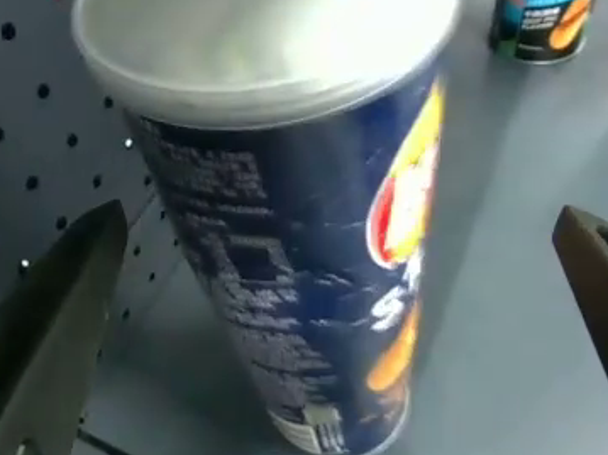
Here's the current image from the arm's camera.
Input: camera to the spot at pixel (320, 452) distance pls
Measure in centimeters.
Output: roughly 22.3cm
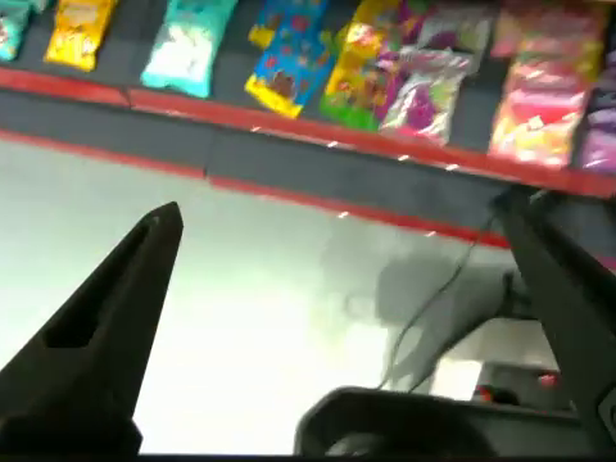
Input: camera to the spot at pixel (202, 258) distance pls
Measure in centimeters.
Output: roughly 121.5cm
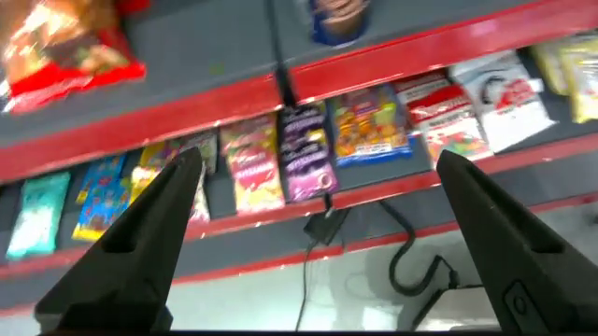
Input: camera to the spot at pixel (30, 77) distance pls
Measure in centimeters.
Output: roughly 34.5cm
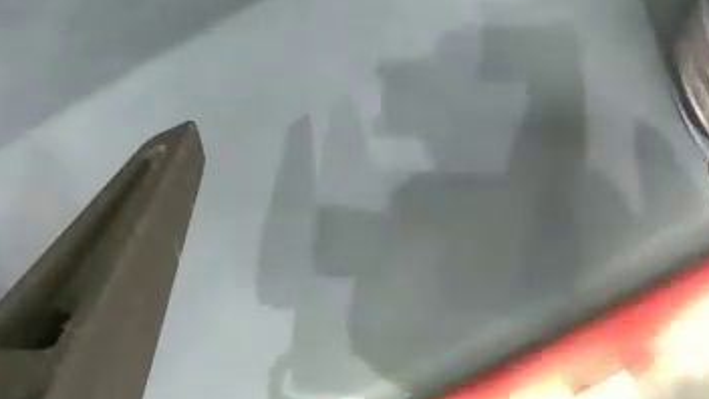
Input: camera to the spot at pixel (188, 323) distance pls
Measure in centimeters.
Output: roughly 21.1cm
